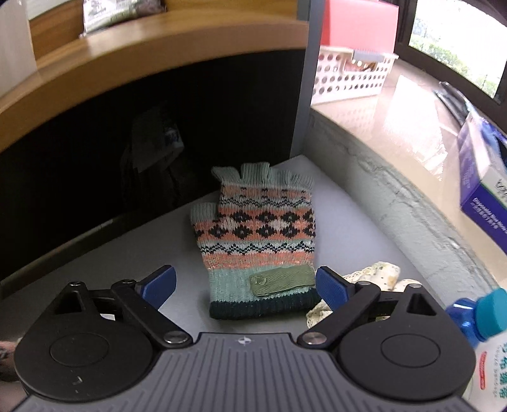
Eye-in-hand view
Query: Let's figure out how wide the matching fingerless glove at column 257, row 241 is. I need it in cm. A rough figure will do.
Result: 10cm.
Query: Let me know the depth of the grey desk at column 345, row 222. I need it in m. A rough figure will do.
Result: 0.22m.
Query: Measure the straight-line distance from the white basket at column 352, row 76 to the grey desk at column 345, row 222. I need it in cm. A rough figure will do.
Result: 19cm.
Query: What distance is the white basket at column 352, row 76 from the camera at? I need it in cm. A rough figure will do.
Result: 25cm.
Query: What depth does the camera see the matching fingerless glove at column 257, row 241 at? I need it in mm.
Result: 197mm.
